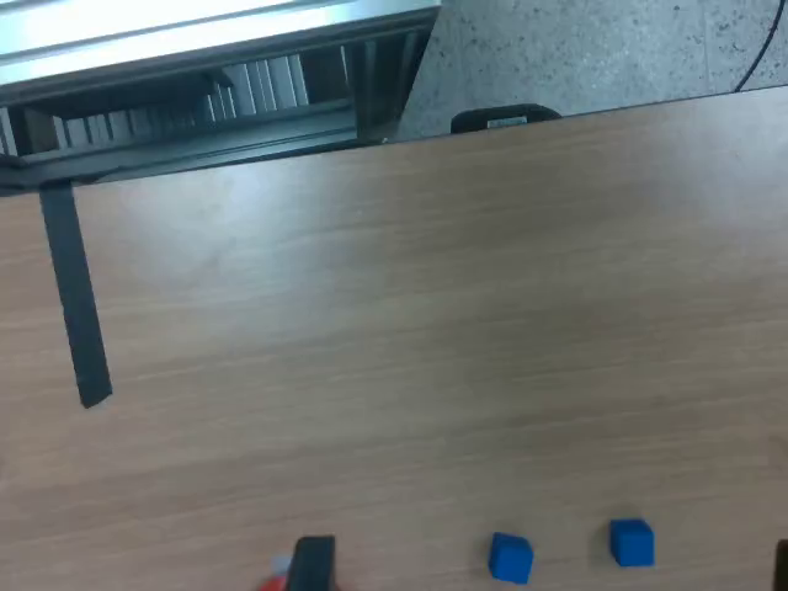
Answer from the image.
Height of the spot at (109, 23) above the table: 2.2 inches
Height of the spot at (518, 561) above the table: 1.1 inches
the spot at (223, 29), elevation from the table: 2.0 inches
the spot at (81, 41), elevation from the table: 2.1 inches
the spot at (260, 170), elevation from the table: 0.0 inches
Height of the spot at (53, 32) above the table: 2.2 inches
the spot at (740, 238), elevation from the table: 0.0 inches
